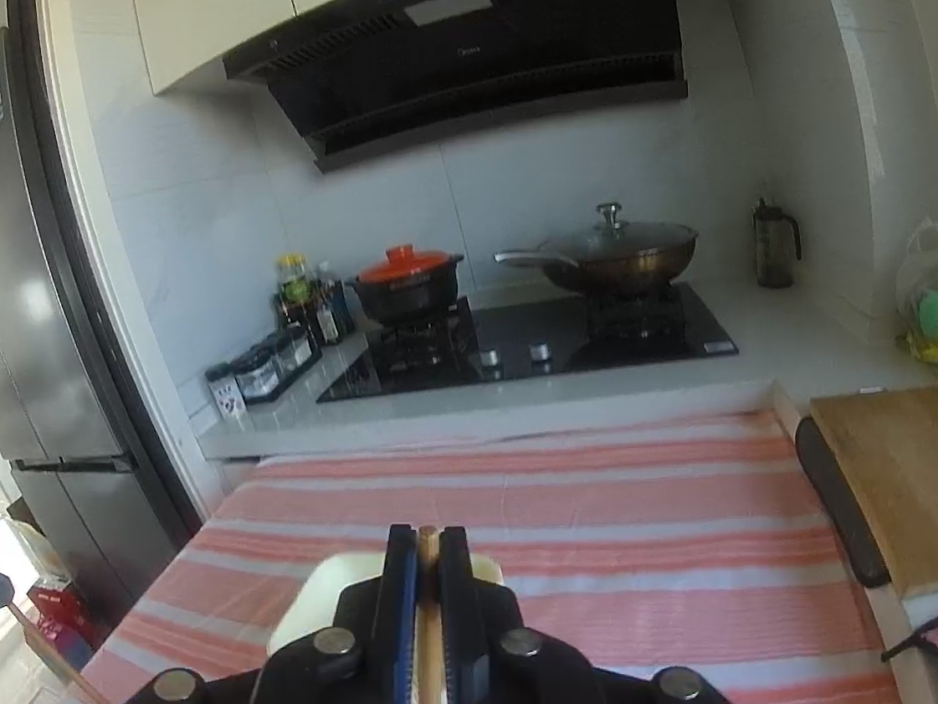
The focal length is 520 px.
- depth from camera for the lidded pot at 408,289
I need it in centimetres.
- Close to 96.9 cm.
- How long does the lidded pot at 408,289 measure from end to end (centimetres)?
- 22.1 cm.
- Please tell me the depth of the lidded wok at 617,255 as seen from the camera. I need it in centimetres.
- The depth is 76.5 cm.
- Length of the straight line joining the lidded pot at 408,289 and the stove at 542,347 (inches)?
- Looks like 11.4 in.
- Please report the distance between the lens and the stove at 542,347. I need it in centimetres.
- Looks like 83.8 cm.
